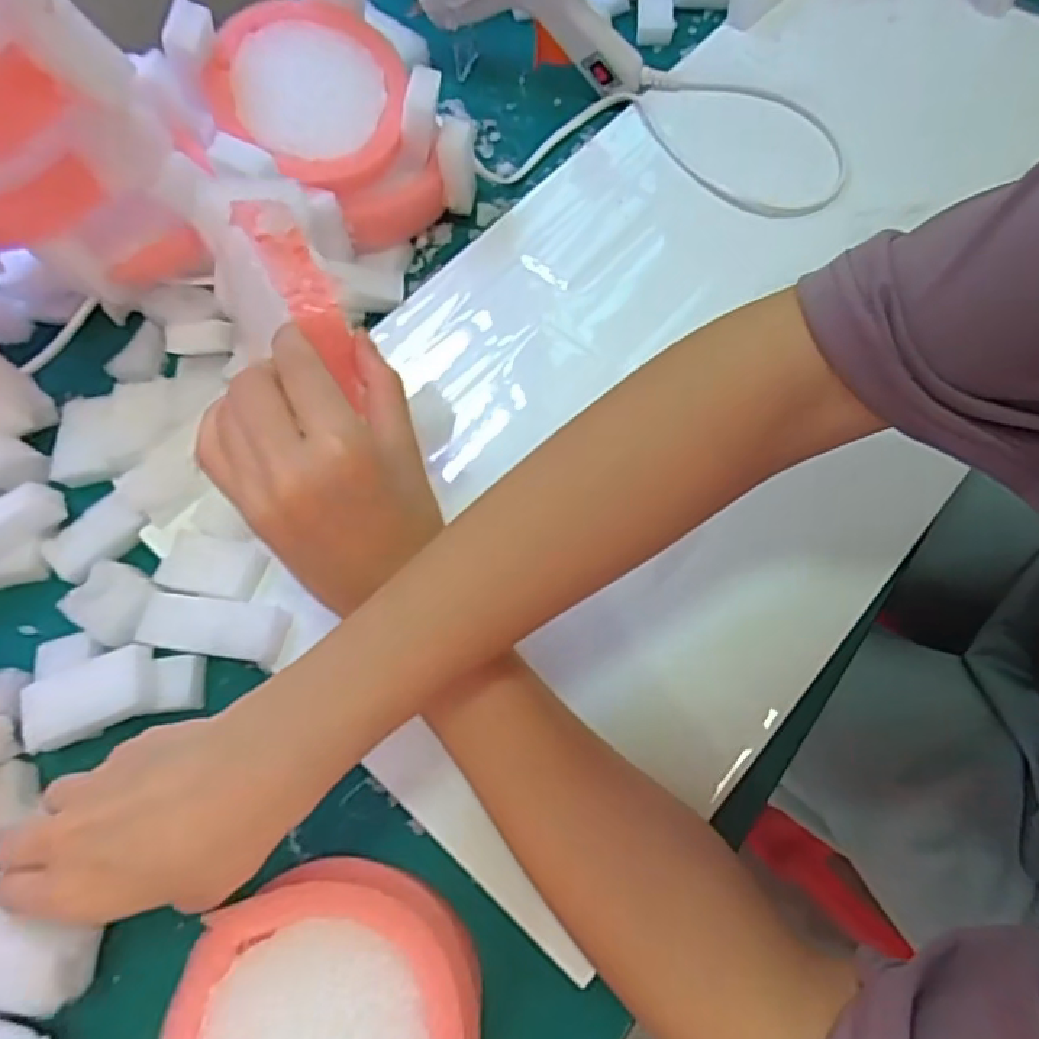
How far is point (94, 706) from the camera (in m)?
0.345
